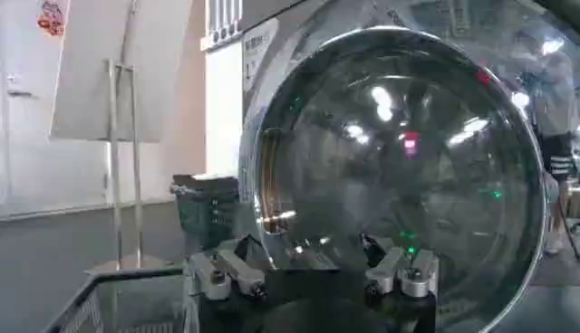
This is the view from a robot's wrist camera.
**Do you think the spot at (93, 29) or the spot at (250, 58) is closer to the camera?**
The spot at (250, 58)

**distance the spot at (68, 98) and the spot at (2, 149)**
Roughly 181.0 cm

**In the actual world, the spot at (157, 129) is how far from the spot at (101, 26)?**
Roughly 47.6 cm

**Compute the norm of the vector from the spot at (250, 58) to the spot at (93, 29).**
Roughly 90.0 cm

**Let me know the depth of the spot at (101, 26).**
Roughly 116.1 cm

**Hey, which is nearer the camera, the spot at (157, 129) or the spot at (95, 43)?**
The spot at (95, 43)

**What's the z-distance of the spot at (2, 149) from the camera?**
Roughly 230.6 cm

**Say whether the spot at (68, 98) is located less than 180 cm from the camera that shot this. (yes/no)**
Yes

